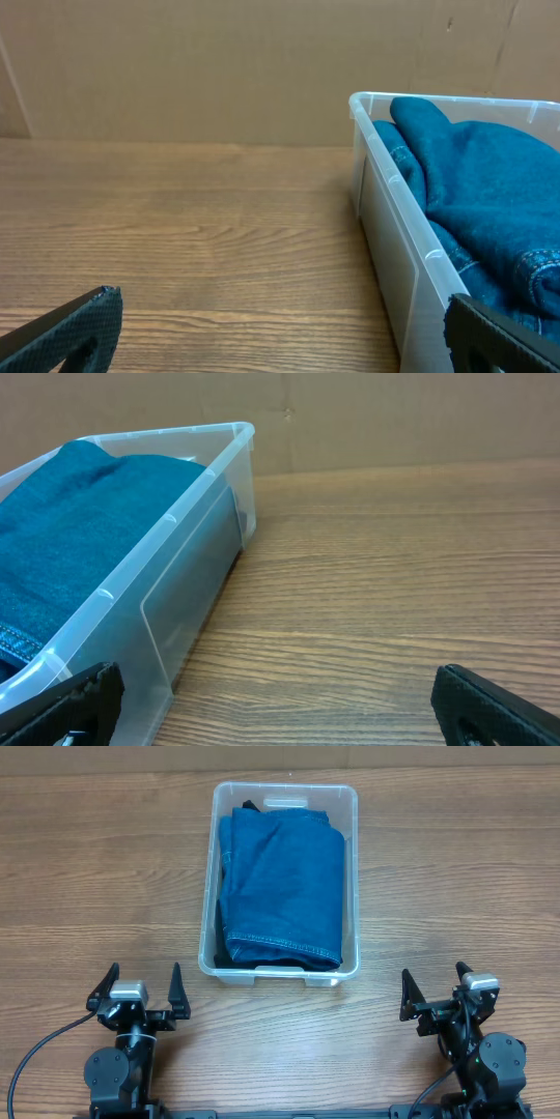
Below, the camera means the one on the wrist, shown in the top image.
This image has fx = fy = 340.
Question: Which way to the container at (395,208) from the tool tip, left or right?
Answer: right

Question: how far do I still have to push forward to be even with the container at (395,208)
I need it in centimeters. Number only.
Answer: 12.3

